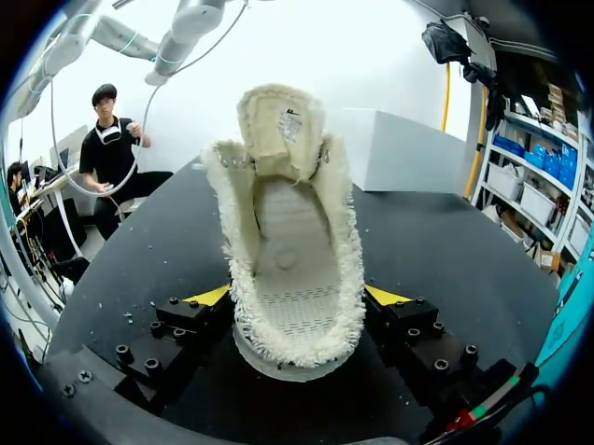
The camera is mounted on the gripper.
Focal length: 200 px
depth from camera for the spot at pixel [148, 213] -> 8.9 in
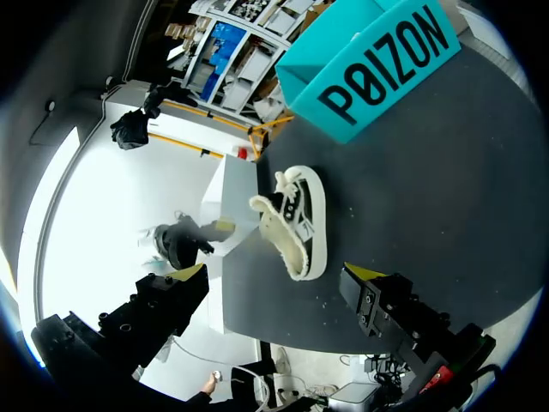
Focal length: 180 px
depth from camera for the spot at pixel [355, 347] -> 8.4 in
